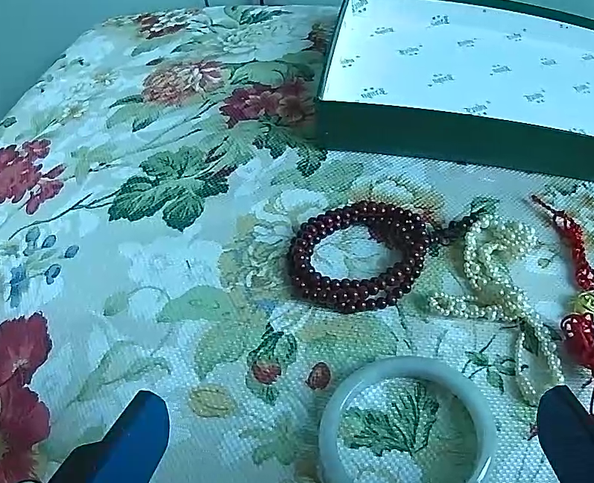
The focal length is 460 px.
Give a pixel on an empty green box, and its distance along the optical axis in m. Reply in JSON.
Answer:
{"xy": [528, 142], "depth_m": 0.237}

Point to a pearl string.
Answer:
(498,284)

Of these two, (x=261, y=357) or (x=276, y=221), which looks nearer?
(x=261, y=357)

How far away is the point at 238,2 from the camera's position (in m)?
0.481

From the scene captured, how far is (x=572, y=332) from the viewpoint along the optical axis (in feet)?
0.588

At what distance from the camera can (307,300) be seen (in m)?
0.211

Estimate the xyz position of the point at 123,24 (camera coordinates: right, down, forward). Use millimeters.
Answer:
(-196, -238, 438)

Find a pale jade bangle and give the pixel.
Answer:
[406,440]

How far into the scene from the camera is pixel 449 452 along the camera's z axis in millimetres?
160

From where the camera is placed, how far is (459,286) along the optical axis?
0.687 feet

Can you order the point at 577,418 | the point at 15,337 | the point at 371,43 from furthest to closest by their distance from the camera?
the point at 371,43 > the point at 15,337 > the point at 577,418

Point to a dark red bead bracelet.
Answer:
(358, 258)

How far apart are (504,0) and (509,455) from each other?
386 mm

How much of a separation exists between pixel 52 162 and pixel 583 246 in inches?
13.77

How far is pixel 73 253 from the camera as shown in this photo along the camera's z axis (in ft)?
0.798

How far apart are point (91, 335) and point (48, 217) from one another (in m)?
0.101

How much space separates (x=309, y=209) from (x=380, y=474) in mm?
140

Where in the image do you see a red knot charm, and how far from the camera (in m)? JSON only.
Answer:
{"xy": [581, 295], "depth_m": 0.193}

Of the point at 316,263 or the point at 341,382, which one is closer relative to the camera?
the point at 341,382

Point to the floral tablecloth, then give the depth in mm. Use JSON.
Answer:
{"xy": [88, 254], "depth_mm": 241}

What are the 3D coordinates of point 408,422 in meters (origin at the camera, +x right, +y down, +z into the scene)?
(0.044, 0.074, 0.171)

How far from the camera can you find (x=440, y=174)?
0.257 m

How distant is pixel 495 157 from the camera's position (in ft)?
0.828
